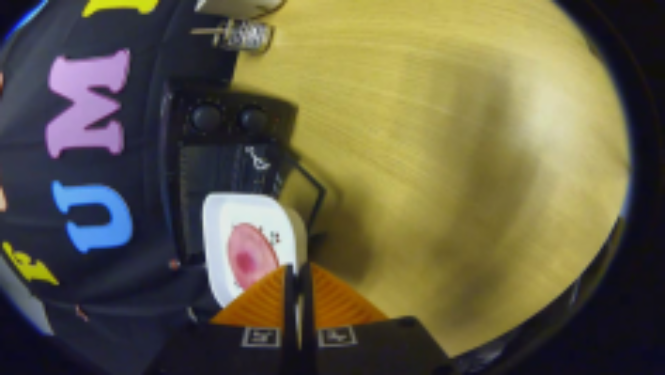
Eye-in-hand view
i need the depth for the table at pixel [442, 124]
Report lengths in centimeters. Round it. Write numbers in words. Twenty centimetres.
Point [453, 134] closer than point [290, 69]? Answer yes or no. Yes.
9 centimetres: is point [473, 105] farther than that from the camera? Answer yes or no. Yes.
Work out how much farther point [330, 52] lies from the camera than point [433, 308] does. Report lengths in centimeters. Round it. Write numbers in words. Five centimetres.
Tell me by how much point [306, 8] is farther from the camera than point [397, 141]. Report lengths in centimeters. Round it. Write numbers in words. Four centimetres.
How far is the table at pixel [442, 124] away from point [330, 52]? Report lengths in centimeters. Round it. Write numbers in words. Twenty centimetres.
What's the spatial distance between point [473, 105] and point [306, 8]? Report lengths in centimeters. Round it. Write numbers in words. Thirty-five centimetres.
